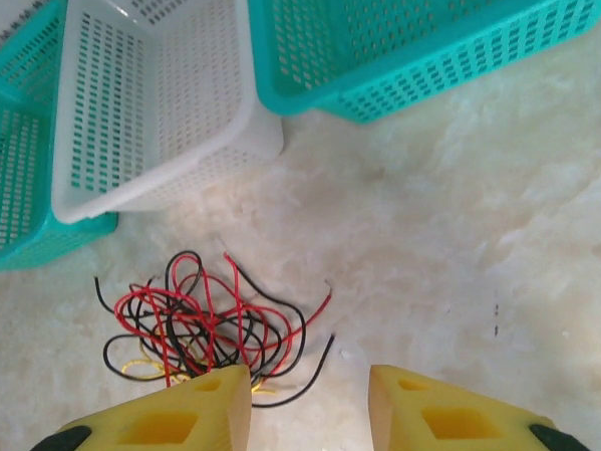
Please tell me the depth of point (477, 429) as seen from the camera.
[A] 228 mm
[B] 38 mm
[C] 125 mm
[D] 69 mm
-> D
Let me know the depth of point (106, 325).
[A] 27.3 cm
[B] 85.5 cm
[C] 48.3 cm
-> C
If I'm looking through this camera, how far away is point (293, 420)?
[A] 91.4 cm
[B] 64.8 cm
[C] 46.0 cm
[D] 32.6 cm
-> D
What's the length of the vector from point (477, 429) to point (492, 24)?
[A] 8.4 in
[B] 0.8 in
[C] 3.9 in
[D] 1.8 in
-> A
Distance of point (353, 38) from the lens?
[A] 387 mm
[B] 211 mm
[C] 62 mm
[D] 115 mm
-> A
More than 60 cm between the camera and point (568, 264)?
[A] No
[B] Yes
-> A
